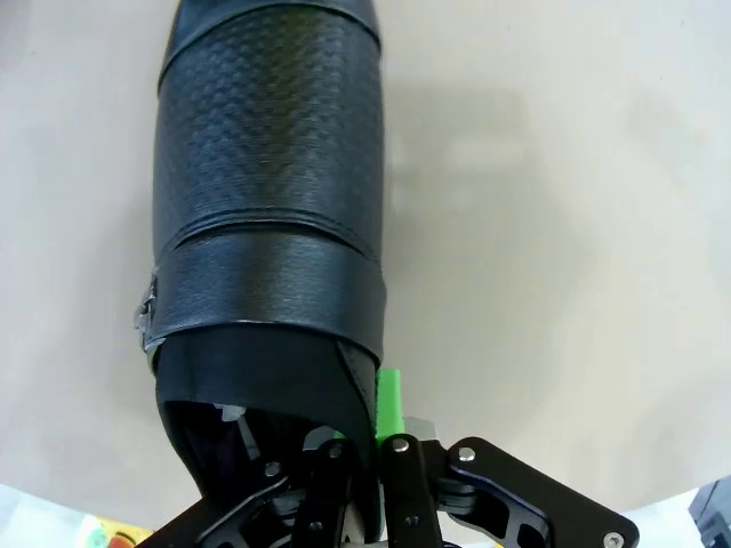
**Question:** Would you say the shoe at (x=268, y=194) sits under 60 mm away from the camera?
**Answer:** no

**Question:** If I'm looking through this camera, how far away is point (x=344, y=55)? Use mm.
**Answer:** 111

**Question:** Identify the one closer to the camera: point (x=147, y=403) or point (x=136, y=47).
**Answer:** point (x=136, y=47)

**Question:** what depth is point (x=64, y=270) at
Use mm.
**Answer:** 180

